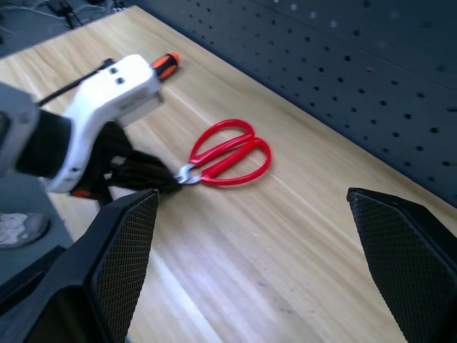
Jaw opening for the red-handled scissors?
Answer:
9.3 centimeters.
